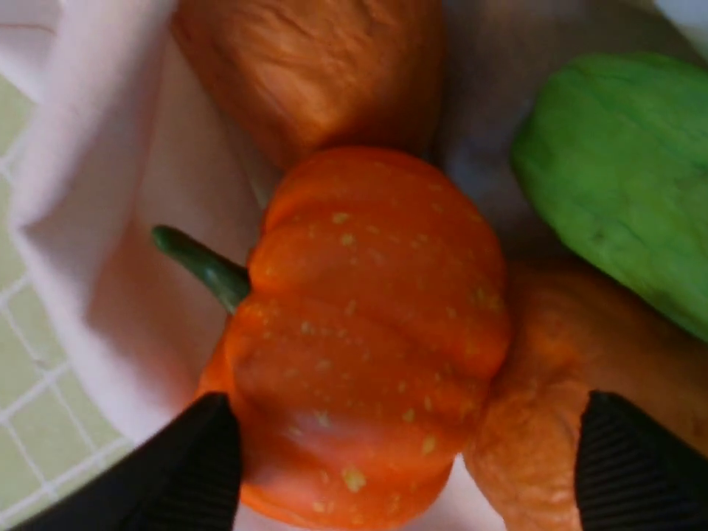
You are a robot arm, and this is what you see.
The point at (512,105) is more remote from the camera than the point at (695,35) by 55mm.
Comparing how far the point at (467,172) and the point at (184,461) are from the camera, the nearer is the point at (184,461).
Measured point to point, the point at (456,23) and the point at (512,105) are 27mm apart.
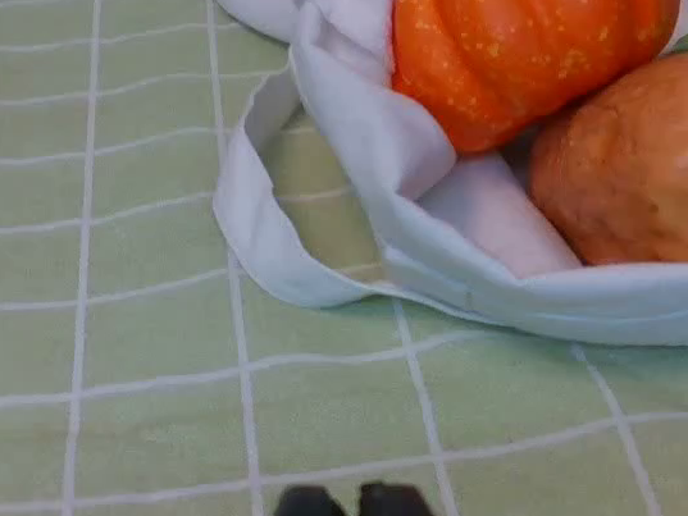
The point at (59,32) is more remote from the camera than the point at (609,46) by 172mm.
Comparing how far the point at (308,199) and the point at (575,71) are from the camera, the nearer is the point at (575,71).
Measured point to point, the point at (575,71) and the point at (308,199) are 104mm apart.
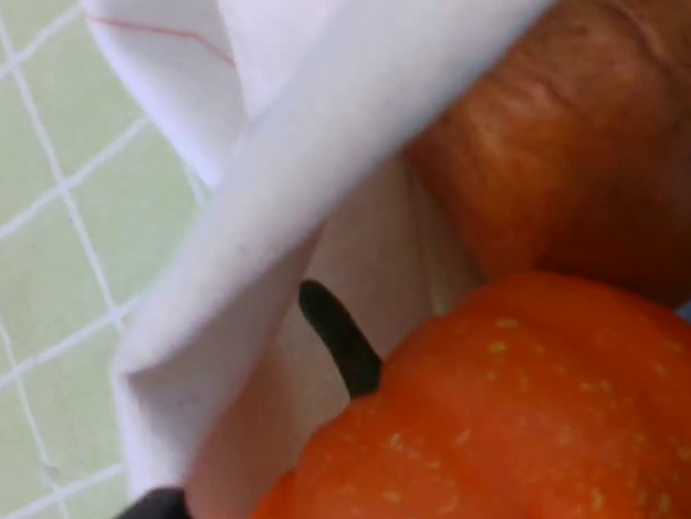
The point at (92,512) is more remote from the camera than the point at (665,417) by 189mm.
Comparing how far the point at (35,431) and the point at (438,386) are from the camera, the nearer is the point at (438,386).
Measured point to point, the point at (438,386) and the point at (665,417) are 27mm apart.
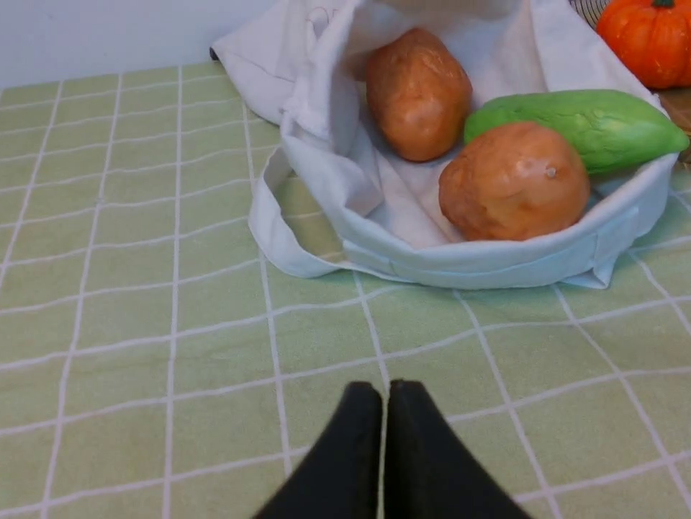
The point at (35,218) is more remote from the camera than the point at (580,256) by 105mm.
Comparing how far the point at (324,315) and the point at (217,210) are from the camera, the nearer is the point at (324,315).
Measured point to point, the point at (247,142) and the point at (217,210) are 76mm apart.
